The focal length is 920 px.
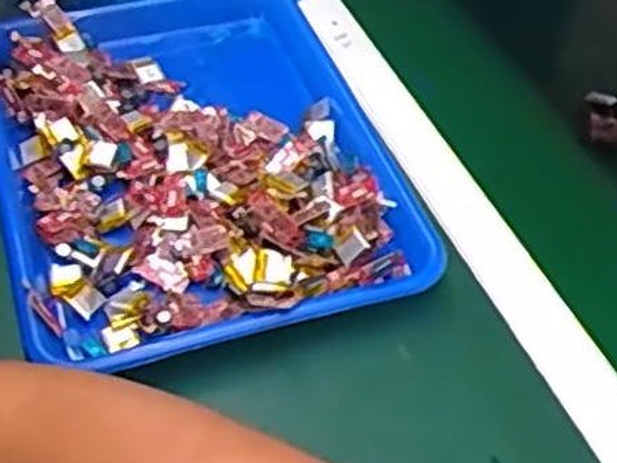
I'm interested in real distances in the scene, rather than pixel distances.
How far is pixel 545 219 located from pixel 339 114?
0.158 metres

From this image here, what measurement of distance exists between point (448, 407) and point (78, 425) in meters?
0.212

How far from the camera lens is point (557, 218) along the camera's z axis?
0.611 metres

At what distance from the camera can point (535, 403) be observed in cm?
51.5

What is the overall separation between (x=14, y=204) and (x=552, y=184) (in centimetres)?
35.2

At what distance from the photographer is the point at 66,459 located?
0.398m

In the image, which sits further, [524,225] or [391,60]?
[391,60]

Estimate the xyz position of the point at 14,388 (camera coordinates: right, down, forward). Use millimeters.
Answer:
(-132, 70, 410)

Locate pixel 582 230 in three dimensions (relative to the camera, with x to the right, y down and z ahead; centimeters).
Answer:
(18.0, -0.1, 60.7)

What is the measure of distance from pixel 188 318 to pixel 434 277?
0.472ft

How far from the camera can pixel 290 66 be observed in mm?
715

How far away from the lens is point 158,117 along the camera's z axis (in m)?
0.622

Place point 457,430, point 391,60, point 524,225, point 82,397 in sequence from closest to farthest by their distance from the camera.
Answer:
point 82,397, point 457,430, point 524,225, point 391,60

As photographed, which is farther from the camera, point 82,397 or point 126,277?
point 126,277

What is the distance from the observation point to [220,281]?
0.546 meters

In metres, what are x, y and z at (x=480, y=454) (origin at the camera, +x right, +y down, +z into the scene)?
(0.093, 0.120, 0.498)

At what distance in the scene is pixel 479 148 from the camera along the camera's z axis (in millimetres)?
650

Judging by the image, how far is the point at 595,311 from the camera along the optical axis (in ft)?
1.917

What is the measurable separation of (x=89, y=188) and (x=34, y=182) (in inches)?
1.40

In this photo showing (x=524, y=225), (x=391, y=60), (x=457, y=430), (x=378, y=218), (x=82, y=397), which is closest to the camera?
(x=82, y=397)

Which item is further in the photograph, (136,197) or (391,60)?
(391,60)

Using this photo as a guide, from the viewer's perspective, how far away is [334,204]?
559mm

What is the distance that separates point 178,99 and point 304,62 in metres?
0.116
